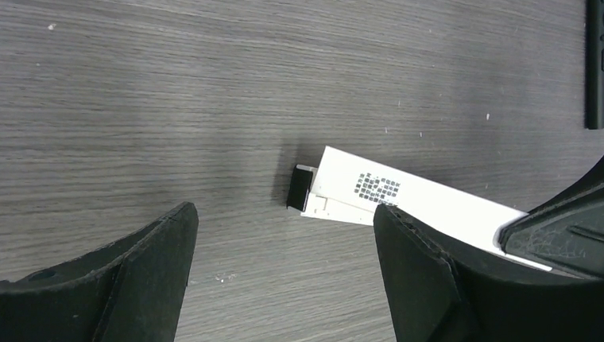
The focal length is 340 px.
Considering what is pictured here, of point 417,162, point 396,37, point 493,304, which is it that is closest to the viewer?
point 493,304

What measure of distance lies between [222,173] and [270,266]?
6.8 centimetres

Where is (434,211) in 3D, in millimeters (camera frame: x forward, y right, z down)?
(198, 76, 23)

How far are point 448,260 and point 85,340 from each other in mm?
81

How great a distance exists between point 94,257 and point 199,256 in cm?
11.4

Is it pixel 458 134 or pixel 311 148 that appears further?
pixel 458 134

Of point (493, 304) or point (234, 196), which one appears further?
point (234, 196)

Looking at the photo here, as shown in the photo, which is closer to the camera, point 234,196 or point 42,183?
point 42,183

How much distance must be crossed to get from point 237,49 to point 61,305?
0.166 m

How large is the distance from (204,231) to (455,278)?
0.496 feet

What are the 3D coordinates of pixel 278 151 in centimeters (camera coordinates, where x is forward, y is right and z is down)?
(21.4, -1.5, -1.2)

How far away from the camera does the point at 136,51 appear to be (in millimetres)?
173

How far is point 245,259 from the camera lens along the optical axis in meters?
0.212

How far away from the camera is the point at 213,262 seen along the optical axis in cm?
20.2

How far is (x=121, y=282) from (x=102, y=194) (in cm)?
11.1

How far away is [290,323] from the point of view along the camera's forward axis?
0.230m

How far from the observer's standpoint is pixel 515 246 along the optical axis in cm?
19.5

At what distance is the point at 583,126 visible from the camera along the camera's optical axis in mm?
374

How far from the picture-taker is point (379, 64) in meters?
0.242

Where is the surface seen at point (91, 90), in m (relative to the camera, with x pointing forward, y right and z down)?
(0.166, -0.103, -0.040)

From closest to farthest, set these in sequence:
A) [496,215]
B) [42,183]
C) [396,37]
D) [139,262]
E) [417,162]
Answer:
[139,262] < [42,183] < [496,215] < [396,37] < [417,162]

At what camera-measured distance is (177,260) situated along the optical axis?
117 mm

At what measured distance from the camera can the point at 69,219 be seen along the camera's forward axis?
6.57 inches
